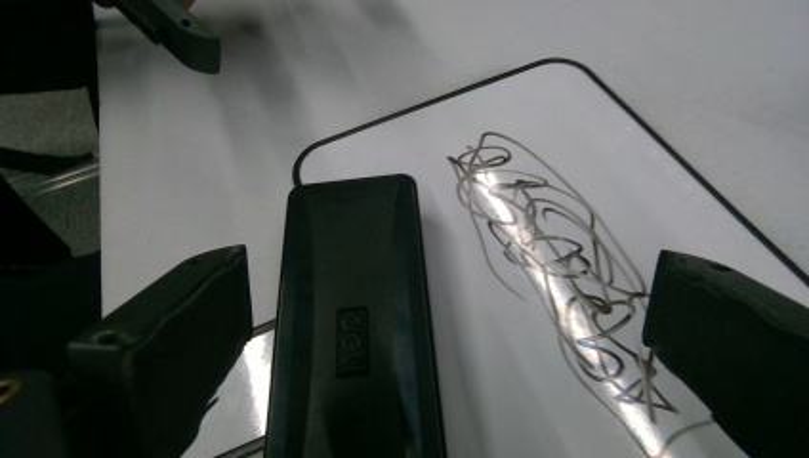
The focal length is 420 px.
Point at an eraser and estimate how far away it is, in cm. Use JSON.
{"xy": [353, 323], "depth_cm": 12.7}
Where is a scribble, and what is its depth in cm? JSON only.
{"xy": [554, 277], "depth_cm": 15.9}
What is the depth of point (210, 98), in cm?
24.2
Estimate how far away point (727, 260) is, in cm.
15.5
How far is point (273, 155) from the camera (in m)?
0.212
